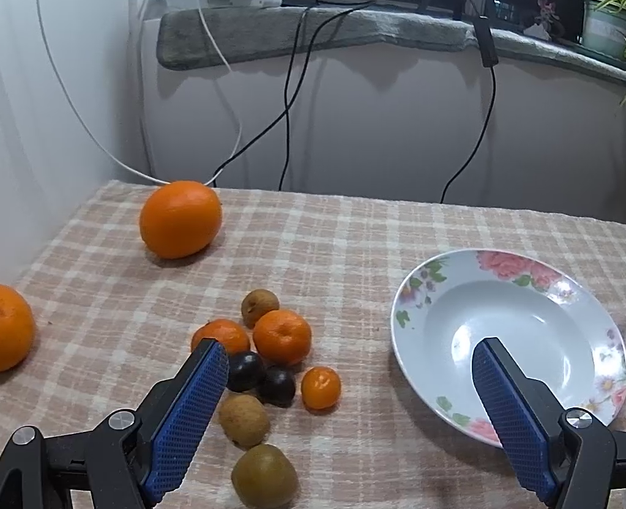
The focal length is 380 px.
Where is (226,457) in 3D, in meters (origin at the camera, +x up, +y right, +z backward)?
(-0.116, -0.052, -0.189)

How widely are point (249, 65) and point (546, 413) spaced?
51.3 centimetres

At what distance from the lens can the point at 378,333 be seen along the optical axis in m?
0.266

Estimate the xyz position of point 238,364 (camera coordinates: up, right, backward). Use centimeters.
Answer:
(-6.2, -4.3, -20.5)

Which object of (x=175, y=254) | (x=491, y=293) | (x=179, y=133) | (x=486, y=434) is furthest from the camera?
(x=179, y=133)

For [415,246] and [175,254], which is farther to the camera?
[415,246]

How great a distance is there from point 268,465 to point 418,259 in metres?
0.227

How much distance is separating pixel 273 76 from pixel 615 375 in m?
0.507

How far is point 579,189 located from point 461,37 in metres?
0.343

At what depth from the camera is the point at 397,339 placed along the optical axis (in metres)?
0.219

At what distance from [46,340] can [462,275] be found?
339 millimetres

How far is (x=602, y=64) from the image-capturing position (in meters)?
0.388

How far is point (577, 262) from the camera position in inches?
12.88

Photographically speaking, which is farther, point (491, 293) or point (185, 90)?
point (185, 90)

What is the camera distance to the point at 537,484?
0.059 metres

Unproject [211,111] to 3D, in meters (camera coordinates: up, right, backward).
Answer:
(0.206, -0.152, -0.511)

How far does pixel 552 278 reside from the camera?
266mm

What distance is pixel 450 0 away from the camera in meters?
0.445

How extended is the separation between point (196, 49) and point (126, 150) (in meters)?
0.179

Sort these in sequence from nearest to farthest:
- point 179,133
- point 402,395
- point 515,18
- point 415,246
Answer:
1. point 402,395
2. point 415,246
3. point 179,133
4. point 515,18

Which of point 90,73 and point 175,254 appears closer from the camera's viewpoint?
point 175,254

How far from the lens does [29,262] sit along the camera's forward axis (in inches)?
12.21

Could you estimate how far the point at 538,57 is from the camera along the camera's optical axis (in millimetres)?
400
